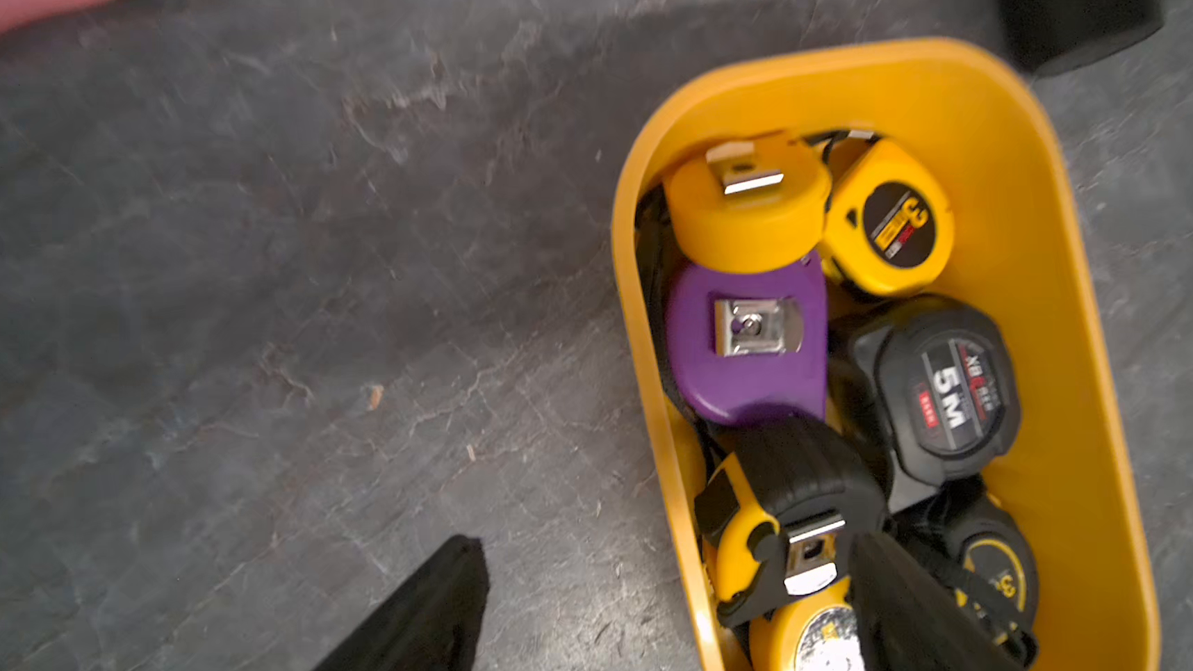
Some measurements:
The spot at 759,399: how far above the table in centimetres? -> It's 2.7 cm up.
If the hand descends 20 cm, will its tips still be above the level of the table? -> no
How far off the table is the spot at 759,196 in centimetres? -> It's 5.0 cm up.
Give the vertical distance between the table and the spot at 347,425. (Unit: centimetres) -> It's 0.0 cm up.
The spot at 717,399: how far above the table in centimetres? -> It's 2.8 cm up.
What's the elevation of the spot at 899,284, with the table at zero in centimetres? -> It's 2.6 cm up.
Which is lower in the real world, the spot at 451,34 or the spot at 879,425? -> The spot at 451,34 is lower.
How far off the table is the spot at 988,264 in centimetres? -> Its height is 3.7 cm.
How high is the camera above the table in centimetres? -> It's 19.2 cm up.
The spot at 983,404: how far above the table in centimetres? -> It's 4.1 cm up.
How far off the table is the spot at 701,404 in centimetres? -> It's 2.8 cm up.
